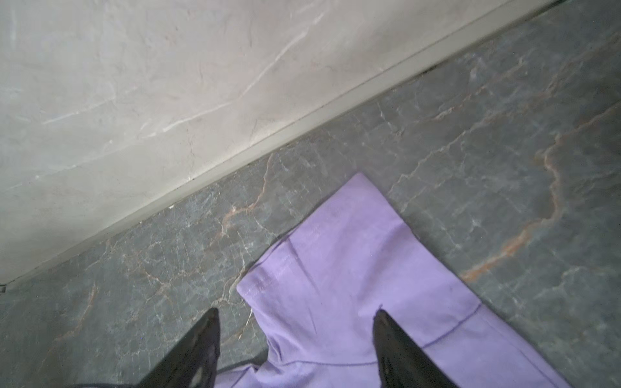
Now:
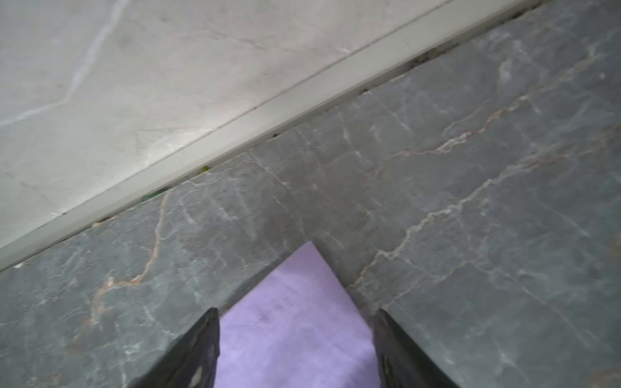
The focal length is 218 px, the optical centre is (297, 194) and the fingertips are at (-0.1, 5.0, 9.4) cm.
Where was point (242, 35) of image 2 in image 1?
[326, 64]
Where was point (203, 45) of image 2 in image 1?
[306, 70]
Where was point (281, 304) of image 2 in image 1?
[344, 207]
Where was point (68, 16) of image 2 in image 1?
[260, 59]
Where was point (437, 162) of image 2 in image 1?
[435, 124]
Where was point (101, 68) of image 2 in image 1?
[260, 82]
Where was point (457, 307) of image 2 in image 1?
[447, 199]
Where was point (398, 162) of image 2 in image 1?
[413, 126]
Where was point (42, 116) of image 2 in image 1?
[224, 108]
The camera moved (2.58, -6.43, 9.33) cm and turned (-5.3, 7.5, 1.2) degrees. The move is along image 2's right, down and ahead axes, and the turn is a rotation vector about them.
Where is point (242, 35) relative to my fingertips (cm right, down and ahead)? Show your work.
Match in image 1: (326, 64)
Lens distortion: small
Corrected for the turn = (326, 64) rotated by (5.3, -7.5, -1.2) degrees = (295, 36)
Disparity in x = 295 - 242 = 53 px
Pixels from centre = 295 - 297 = -2 px
Depth = (focal length * move right - pixels from centre * move ahead) / disparity = (218 * 2.58 - (-2) * 9.33) / 53 = (562.44 - (-18.66)) / 53 = 581.1 / 53 = 11.0 cm
Right of the camera ≈ -2.8 cm
Down from the camera ≈ -7.5 cm
Offset = (right, down, depth) - fingertips = (-2.8, -7.5, 11.0) - (-0.1, 5.0, 9.4) = (-2.7, -12.5, 1.6) cm
Between the fingers? no
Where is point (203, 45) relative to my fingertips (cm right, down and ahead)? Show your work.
Match in image 1: (306, 70)
Lens distortion: small
Corrected for the turn = (306, 70) rotated by (5.3, -7.5, -1.2) degrees = (274, 41)
Disparity in x = 274 - 203 = 71 px
Pixels from centre = 274 - 297 = -23 px
Depth = (focal length * move right - pixels from centre * move ahead) / disparity = (218 * 2.58 - (-23) * 9.33) / 71 = (562.44 - (-214.59)) / 71 = 777.03 / 71 = 10.9 cm
Right of the camera ≈ -4.7 cm
Down from the camera ≈ -7.0 cm
Offset = (right, down, depth) - fingertips = (-4.7, -7.0, 10.9) - (-0.1, 5.0, 9.4) = (-4.6, -12.0, 1.5) cm
Between the fingers? no
